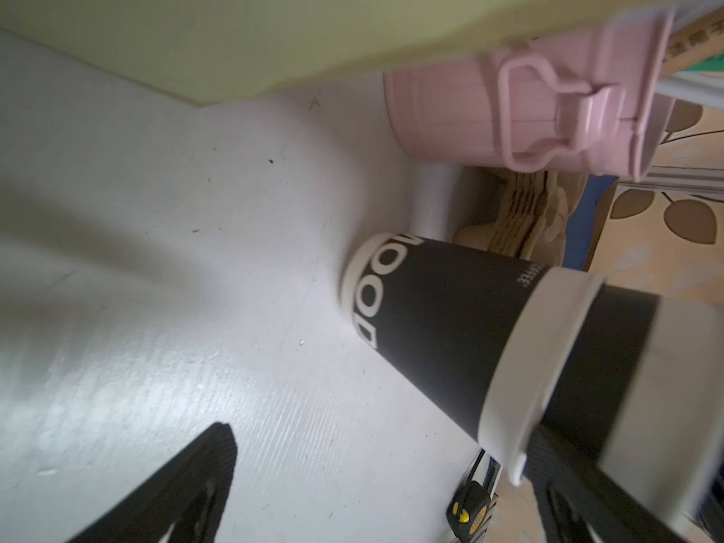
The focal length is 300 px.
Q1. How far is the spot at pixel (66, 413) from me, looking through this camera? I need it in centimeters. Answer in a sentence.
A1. Along the camera's viewing axis, the spot at pixel (66, 413) is 11.0 cm out.

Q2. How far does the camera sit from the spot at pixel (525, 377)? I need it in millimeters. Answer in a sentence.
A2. From the lens, the spot at pixel (525, 377) is about 96 mm away.

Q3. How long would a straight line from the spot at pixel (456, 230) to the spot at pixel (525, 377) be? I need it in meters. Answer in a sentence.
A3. The direct distance between the spot at pixel (456, 230) and the spot at pixel (525, 377) works out to 0.164 m.

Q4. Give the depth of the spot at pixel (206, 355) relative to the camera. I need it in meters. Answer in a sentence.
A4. The spot at pixel (206, 355) appears at a camera distance of 0.136 m.

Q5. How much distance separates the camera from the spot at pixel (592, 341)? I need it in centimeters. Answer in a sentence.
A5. Relative to the camera, the spot at pixel (592, 341) sits at a depth of 9.1 cm.

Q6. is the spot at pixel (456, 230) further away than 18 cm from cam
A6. yes

